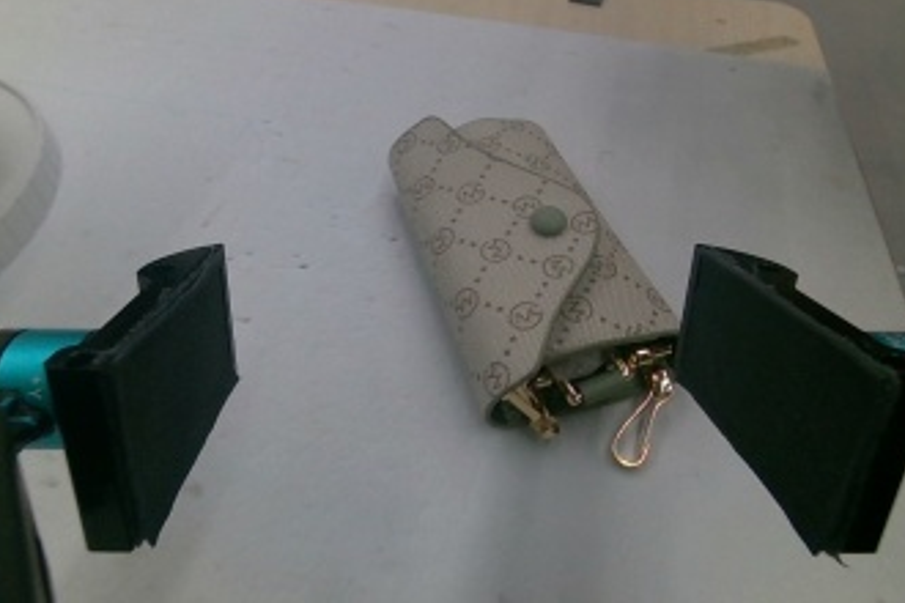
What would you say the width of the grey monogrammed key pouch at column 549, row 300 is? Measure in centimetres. 5.1
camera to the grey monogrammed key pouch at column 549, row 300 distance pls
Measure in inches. 6.1
